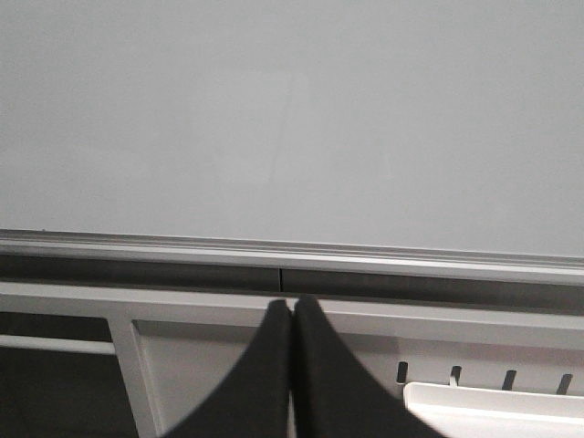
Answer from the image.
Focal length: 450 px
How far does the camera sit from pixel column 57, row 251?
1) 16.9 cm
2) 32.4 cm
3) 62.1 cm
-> 2
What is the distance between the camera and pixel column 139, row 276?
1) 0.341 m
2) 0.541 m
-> 1
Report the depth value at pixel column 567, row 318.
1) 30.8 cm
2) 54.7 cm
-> 1
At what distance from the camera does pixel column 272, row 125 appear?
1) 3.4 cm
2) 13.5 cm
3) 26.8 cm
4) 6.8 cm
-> 3
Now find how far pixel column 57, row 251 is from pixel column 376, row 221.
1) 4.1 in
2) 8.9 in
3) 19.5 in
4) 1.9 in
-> 2
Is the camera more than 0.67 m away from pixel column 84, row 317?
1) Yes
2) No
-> 2
